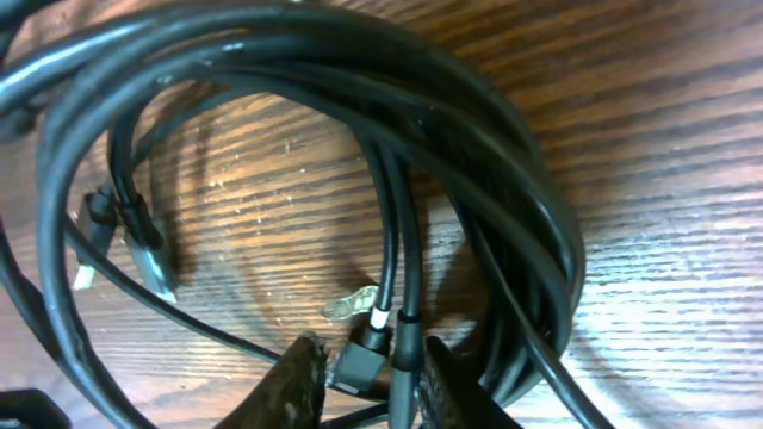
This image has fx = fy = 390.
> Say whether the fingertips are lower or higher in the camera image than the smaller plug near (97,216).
Lower.
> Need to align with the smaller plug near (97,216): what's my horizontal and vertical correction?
87 millimeters to the left, 21 millimeters up.
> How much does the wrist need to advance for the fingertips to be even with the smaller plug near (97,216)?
35 millimeters.
